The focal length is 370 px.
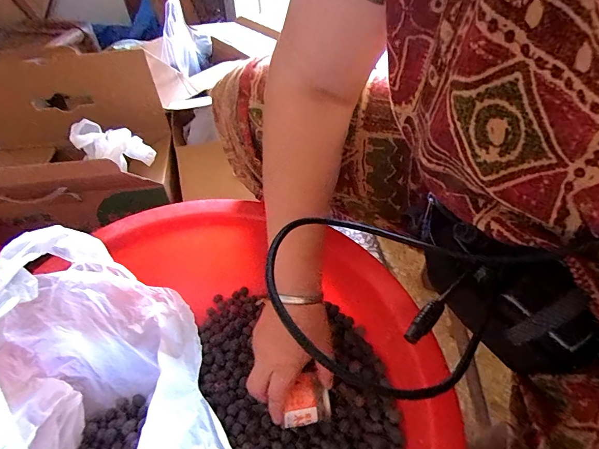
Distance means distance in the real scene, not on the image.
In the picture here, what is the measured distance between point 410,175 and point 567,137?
23.4 cm

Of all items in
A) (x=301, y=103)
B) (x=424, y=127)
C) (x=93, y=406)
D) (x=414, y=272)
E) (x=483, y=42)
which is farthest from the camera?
(x=414, y=272)

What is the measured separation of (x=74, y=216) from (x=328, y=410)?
2.256ft

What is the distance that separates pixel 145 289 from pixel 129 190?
0.36 m

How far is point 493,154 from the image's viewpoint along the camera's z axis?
24.7cm

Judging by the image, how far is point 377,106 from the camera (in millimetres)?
421

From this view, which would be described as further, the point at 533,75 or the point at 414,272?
the point at 414,272

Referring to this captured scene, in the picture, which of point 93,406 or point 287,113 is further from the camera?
point 93,406

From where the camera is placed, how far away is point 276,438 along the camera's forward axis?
1.420 ft

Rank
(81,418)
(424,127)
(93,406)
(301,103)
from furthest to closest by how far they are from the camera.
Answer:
(93,406) → (81,418) → (301,103) → (424,127)

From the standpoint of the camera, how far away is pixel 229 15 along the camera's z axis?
1.43 meters

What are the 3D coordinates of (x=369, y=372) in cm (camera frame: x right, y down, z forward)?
(8.2, 17.5, 45.0)

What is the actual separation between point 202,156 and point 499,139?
64.0cm

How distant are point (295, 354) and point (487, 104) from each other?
10.82 inches

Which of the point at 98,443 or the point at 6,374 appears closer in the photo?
the point at 6,374

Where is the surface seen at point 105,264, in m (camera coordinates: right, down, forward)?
(-0.225, 0.046, 0.420)

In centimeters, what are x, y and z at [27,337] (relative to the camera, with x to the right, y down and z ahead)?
(-28.7, 11.8, 37.8)

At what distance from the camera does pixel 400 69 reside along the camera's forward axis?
0.928 ft

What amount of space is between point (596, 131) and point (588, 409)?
0.20 meters

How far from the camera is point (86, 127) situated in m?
0.66

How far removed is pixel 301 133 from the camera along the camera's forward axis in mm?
355

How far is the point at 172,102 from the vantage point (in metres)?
0.88

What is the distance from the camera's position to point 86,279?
38.6cm
